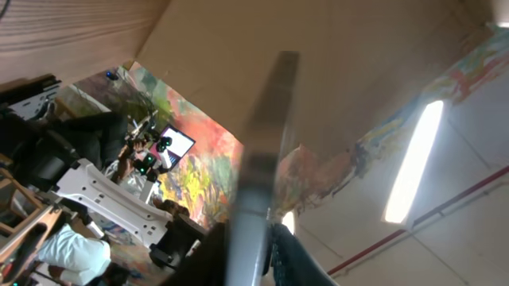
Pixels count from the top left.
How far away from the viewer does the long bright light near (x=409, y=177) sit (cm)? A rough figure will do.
It's about 211 cm away.
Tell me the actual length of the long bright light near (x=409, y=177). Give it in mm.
Probably 1079 mm.
